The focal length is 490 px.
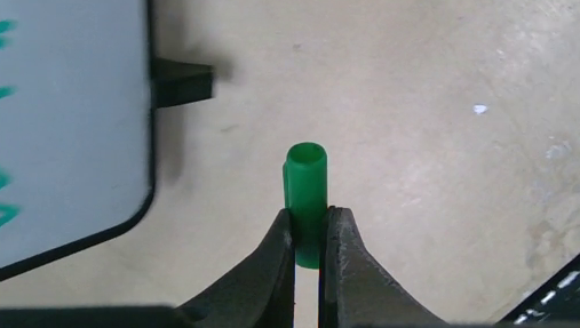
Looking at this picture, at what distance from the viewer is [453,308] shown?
0.890ft

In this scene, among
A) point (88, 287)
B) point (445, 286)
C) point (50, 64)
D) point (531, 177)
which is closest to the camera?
point (50, 64)

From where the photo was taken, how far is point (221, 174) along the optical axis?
0.856ft

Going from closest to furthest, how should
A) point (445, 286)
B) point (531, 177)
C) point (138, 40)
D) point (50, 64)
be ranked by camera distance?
point (50, 64) → point (138, 40) → point (531, 177) → point (445, 286)

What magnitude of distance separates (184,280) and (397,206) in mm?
128

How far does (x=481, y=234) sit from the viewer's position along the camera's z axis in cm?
25.1

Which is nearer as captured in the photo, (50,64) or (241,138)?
(50,64)

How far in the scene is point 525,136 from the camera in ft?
0.748

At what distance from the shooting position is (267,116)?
0.803 ft

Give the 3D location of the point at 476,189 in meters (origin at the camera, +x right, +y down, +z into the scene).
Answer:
(0.095, 0.013, 0.242)

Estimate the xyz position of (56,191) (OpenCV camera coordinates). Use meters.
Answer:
(-0.092, 0.011, 0.208)

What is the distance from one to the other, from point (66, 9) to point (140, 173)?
7.8cm

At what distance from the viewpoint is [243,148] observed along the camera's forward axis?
253 millimetres

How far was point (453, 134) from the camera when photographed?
23.3 centimetres

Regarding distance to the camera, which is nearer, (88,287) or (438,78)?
(438,78)

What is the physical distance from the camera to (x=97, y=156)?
21.5cm

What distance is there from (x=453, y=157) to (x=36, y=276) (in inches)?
9.66

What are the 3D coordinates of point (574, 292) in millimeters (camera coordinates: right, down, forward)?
(153, 69, 252)

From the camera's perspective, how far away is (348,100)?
9.25 inches

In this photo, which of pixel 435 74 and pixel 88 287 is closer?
pixel 435 74

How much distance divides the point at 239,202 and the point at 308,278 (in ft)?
0.548

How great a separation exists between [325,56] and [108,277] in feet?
0.587

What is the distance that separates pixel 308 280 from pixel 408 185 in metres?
0.157
